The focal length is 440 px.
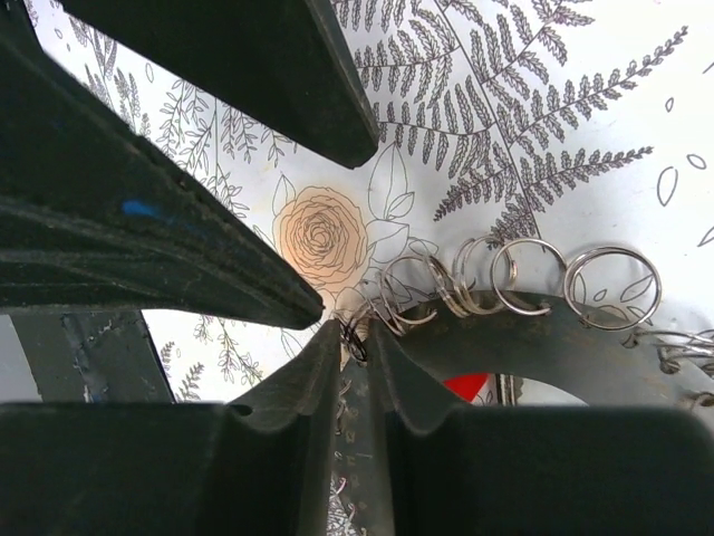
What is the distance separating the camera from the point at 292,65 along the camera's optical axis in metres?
0.090

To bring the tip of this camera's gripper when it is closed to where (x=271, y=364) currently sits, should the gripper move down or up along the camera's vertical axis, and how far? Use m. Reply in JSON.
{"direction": "down", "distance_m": 0.020}

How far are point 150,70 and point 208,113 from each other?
37 millimetres

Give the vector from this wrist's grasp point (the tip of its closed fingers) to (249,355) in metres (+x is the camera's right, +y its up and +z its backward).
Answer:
(-0.046, -0.017, -0.043)

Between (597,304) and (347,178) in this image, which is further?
(347,178)

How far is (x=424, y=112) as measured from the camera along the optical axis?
13.8 cm

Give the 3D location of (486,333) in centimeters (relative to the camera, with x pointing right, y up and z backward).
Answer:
(4.2, -1.9, -14.1)

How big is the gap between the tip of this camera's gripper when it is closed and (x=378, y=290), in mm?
18

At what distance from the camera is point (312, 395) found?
83mm

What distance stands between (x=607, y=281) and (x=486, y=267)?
0.034m

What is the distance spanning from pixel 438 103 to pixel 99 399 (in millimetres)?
245

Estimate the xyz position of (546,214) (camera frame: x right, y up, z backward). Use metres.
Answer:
(0.055, 0.017, -0.128)

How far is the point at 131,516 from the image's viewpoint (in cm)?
2.9

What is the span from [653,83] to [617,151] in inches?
0.70

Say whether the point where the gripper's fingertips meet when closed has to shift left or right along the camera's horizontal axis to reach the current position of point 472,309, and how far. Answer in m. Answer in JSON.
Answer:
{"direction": "right", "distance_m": 0.039}

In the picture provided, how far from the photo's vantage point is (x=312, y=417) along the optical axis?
6.9 centimetres

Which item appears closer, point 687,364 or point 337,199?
point 687,364

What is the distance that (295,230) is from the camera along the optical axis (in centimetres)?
16.9

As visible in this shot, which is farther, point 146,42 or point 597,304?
point 597,304

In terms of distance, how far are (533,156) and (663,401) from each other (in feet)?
0.257

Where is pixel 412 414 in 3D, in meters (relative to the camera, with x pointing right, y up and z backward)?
(0.009, -0.023, -0.071)

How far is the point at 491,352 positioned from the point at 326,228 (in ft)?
0.237

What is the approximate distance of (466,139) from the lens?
13.4 centimetres

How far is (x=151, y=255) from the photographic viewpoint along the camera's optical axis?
6.8 centimetres

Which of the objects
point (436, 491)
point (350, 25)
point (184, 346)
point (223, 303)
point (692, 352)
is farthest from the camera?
point (184, 346)

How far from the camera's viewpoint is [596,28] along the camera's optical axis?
4.49 inches

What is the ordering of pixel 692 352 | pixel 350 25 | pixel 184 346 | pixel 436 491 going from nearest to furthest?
pixel 436 491 → pixel 692 352 → pixel 350 25 → pixel 184 346
